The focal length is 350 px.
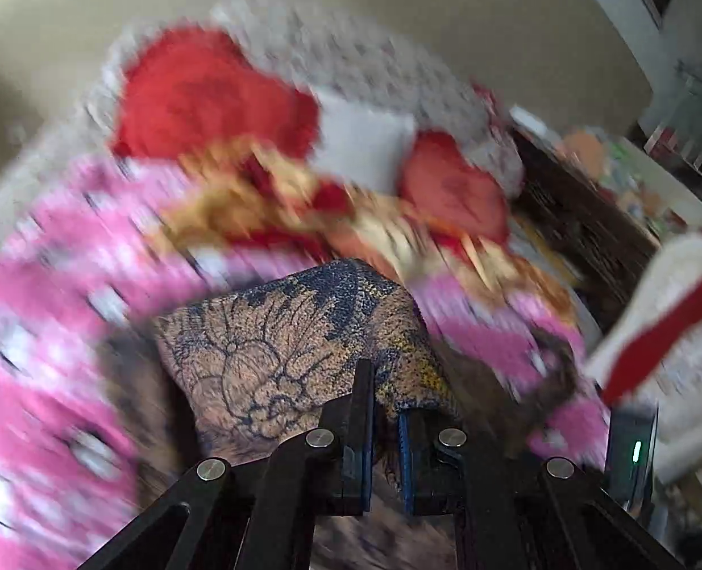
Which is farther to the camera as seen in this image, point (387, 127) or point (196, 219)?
point (387, 127)

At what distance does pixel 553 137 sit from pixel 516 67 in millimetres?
345

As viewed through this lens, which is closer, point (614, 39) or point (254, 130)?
point (254, 130)

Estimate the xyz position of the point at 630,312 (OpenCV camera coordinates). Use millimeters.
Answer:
(637, 63, 615)

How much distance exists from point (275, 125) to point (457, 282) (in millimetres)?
448

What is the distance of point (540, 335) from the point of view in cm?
52.4

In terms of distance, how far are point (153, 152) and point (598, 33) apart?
191.9cm

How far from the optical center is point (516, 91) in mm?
1245

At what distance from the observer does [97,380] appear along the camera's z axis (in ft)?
0.728

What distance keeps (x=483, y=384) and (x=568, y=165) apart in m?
1.238

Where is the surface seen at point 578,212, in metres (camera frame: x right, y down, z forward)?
(0.842, -0.277, 1.092)

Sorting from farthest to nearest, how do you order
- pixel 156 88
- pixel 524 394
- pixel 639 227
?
pixel 639 227 → pixel 156 88 → pixel 524 394

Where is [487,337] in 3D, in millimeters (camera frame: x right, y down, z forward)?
(186, 72, 449)

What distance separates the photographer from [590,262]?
3.496 feet

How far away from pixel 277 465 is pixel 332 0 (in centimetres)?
114.7

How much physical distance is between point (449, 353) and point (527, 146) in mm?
1249

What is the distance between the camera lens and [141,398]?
20.5cm

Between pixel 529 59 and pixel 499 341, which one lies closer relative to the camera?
pixel 499 341

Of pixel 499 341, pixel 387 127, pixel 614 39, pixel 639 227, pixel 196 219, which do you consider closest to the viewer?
pixel 196 219

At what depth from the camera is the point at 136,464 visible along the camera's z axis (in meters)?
0.203

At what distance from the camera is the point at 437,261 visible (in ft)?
1.705

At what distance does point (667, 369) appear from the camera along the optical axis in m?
0.531

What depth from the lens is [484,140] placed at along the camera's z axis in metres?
1.023
